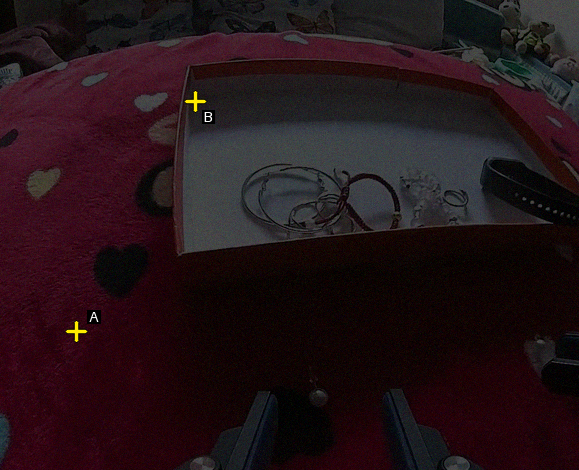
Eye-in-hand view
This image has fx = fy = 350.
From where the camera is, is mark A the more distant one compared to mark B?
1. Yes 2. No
2
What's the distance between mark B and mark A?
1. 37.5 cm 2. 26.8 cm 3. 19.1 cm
3
